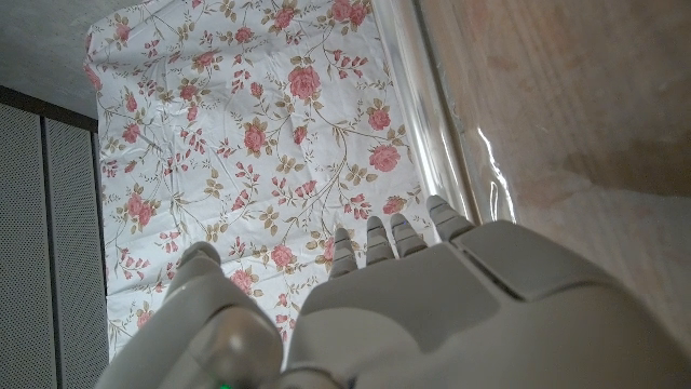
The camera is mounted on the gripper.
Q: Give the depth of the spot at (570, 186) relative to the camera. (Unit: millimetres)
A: 121
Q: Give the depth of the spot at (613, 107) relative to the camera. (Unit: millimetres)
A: 92
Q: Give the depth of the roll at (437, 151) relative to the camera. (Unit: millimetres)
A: 254
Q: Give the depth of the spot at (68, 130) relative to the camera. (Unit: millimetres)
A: 1258
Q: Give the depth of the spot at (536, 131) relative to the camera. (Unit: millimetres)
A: 135
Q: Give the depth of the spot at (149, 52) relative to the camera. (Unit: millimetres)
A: 754
